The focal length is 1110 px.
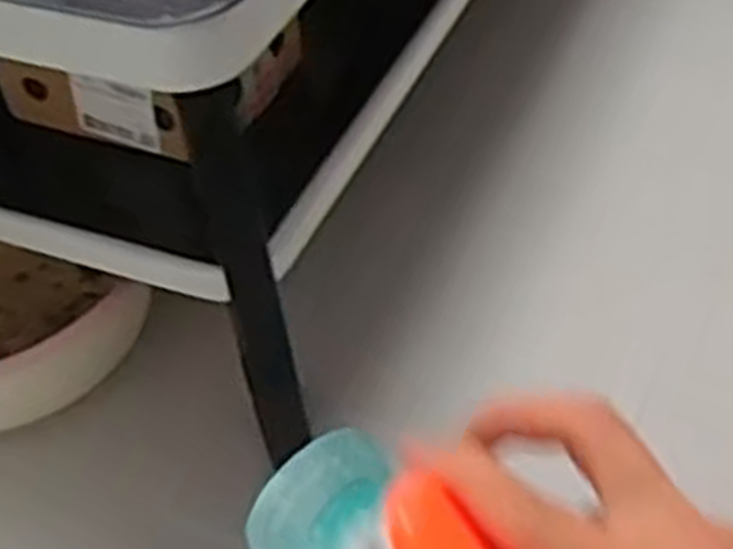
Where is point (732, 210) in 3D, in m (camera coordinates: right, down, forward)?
(0.387, -0.068, 1.181)

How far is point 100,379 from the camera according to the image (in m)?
0.900

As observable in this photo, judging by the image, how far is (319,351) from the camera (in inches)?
43.27

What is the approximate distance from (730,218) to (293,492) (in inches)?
37.66

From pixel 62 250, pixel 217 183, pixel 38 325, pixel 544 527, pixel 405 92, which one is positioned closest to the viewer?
pixel 544 527

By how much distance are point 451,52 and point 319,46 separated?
173 millimetres

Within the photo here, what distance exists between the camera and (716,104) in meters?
1.206

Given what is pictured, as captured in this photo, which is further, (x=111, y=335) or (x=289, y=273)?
(x=289, y=273)

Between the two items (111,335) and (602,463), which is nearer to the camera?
(602,463)

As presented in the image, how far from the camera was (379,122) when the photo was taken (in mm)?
1282

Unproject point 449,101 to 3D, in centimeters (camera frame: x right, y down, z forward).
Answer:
(10.0, -20.8, 133.6)

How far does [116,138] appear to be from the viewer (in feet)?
2.815

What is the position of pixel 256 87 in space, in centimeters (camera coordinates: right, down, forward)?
(-8.5, -14.5, 85.7)

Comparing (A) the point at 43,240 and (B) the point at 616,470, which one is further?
(A) the point at 43,240

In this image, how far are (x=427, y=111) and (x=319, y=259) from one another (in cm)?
27.5

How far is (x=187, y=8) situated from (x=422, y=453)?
0.992 ft

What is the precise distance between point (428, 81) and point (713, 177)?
1.154ft

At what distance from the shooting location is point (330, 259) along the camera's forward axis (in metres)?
1.156

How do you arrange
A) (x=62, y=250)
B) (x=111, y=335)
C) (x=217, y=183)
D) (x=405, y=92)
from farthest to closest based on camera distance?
(x=405, y=92)
(x=217, y=183)
(x=111, y=335)
(x=62, y=250)

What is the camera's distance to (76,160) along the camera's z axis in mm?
924

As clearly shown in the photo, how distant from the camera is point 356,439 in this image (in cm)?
34.8

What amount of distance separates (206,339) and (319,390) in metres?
0.188

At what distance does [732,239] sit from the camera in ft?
3.855
